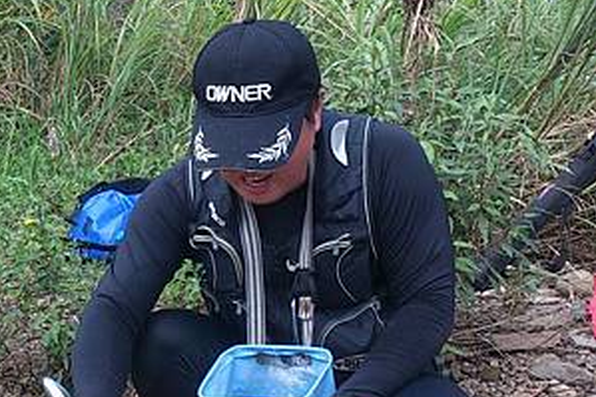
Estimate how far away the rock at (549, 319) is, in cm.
394.3
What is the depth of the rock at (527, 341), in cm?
378.9
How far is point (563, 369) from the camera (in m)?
3.615
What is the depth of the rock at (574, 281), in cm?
418.4
